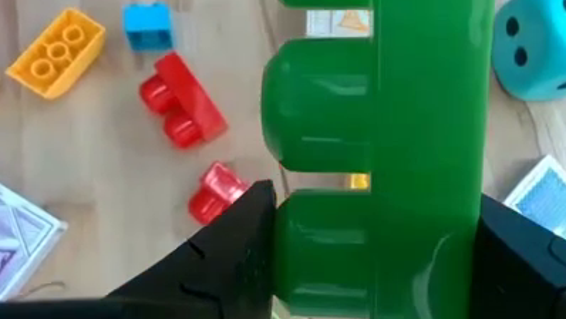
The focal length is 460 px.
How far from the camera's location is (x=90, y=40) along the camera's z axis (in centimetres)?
35.0

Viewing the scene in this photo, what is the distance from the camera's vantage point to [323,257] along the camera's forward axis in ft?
0.28

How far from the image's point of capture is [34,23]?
357 mm

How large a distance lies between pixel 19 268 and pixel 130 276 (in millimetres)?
65

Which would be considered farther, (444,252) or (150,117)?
(150,117)

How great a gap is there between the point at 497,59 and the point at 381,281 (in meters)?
0.37

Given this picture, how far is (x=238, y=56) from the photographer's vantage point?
374mm

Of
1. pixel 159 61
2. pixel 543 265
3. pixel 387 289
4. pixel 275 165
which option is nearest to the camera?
pixel 543 265

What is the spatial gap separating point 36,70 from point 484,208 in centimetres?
32.8

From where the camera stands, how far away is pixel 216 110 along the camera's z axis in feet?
1.08

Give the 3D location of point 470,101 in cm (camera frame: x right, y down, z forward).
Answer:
(3.0, -0.9, 7.3)

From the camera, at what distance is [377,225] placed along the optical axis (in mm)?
82

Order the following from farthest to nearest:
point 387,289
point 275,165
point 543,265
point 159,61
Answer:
1. point 275,165
2. point 159,61
3. point 387,289
4. point 543,265

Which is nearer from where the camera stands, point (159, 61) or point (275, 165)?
point (159, 61)

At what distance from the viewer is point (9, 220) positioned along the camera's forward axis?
309 millimetres

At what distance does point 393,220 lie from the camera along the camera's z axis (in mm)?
81

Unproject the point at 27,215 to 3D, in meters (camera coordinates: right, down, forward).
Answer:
(-0.161, 0.035, 0.311)

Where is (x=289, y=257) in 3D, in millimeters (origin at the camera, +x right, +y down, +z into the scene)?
(1, 18, 89)

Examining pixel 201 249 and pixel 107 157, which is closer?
pixel 201 249

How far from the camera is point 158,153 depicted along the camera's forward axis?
0.35m

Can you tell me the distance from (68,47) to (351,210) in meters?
0.32

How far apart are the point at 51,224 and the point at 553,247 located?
309 mm
